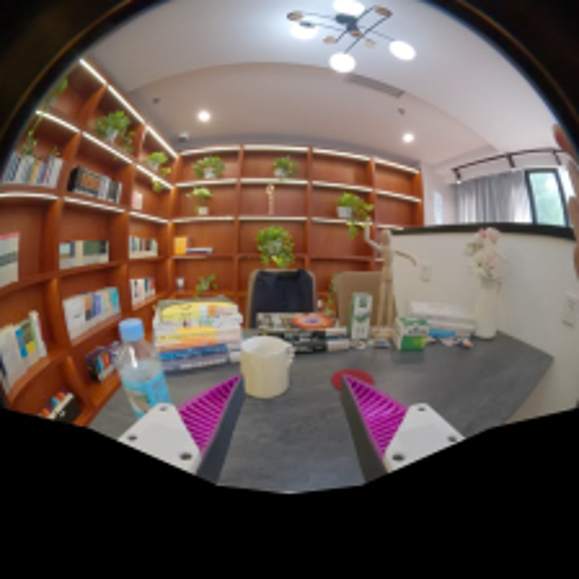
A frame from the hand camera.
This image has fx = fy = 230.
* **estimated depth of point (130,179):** 1357 mm
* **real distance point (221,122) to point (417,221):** 2742 mm
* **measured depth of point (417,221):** 2638 mm
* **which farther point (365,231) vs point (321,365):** point (365,231)
